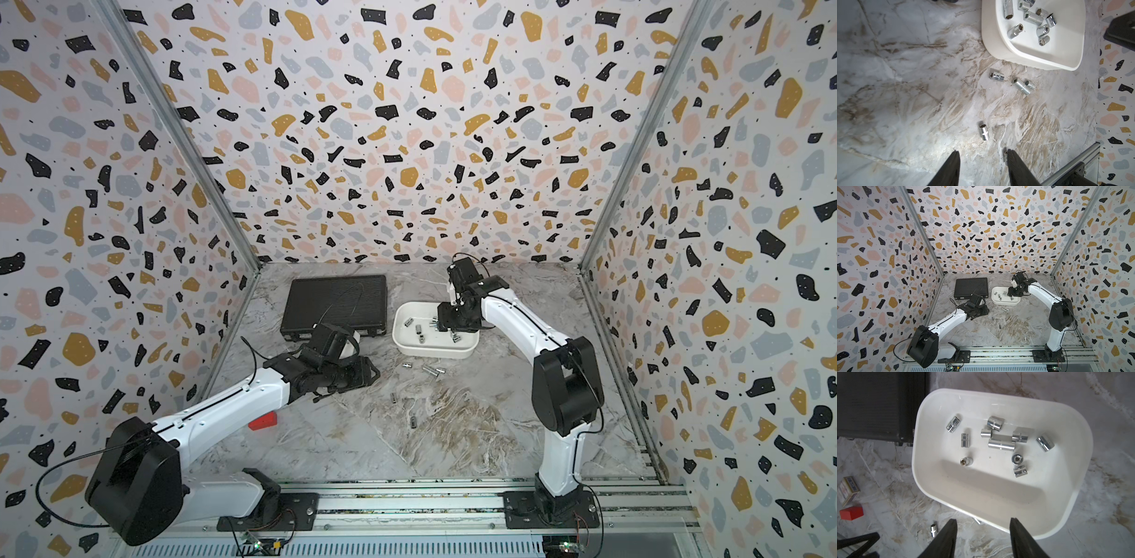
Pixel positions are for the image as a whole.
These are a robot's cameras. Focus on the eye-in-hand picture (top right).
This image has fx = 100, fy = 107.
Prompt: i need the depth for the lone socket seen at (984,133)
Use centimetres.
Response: It's about 18.7 cm away.

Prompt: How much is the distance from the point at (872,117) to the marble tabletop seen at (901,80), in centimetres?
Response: About 5.1 cm.

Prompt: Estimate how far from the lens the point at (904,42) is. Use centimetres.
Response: The point at (904,42) sits about 13.5 cm away.

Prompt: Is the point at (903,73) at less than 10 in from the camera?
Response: Yes

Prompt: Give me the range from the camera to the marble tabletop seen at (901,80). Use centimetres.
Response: 13.6 cm, roughly.

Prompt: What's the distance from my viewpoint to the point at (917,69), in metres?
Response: Roughly 0.144 m.

